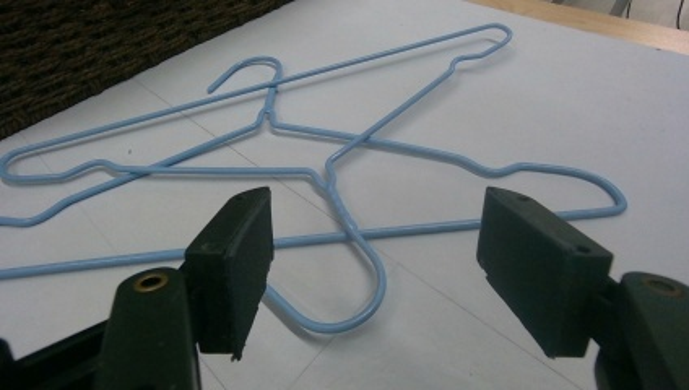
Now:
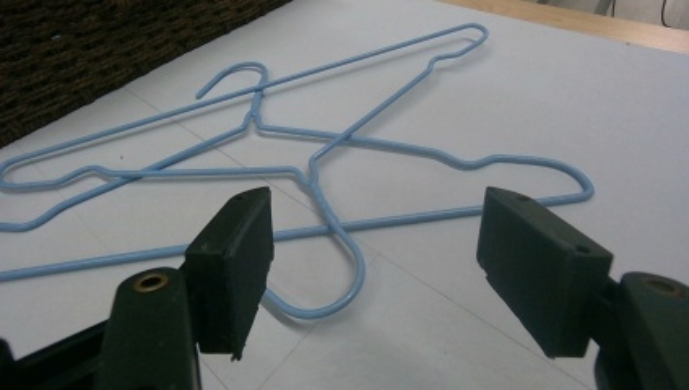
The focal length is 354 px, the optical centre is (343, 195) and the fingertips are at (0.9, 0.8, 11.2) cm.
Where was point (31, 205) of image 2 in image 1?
[36, 199]
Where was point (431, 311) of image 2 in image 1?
[455, 328]
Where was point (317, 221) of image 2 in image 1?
[334, 227]
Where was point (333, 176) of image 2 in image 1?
[351, 179]
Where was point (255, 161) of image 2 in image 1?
[269, 161]
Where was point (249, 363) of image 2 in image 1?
[262, 377]
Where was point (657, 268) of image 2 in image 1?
out of view
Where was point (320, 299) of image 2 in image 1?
[338, 312]
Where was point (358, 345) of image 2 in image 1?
[378, 362]
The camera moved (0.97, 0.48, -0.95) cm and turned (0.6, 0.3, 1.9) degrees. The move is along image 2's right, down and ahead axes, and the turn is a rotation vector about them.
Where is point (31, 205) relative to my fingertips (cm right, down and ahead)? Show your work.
Same point in image 1: (36, 199)
Lens distortion: small
Without the rotation = (36, 199) rotated by (-0.6, -0.3, -1.9) degrees = (33, 213)
Shift in y = 213 - 205 = 8 px, too small to triangulate
Estimated depth ≈ 22.9 cm
Right of the camera ≈ -20.4 cm
Down from the camera ≈ 0.6 cm
From the fingertips = (right, down, depth) - fingertips = (-20.4, 0.6, 22.9) - (0.9, 0.8, 11.2) = (-21.3, -0.2, 11.7) cm
Between the fingers? no
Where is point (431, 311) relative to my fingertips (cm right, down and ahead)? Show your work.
Same point in image 1: (455, 328)
Lens distortion: small
Without the rotation = (455, 328) rotated by (-0.6, -0.3, -1.9) degrees = (458, 328)
Shift in x = 458 - 431 = 27 px
Pixels from centre = 458 - 343 = 115 px
Depth = (focal length × move right - pixels from centre × move ahead) / shift = (354 × 0.97 - 115 × (-0.95)) / 27 = (343.38 - (-109.25)) / 27 = 452.63 / 27 = 16.8 cm
Right of the camera = (x - centre x) × depth / focal length = (431 - 343) × 16.8 / 354 = 4.2 cm
Down from the camera = (y - centre y) × depth / focal length = (311 - 195) × 16.8 / 354 = 5.5 cm
From the fingertips = (right, down, depth) - fingertips = (4.2, 5.5, 16.8) - (0.9, 0.8, 11.2) = (3.3, 4.7, 5.6) cm
Between the fingers? no
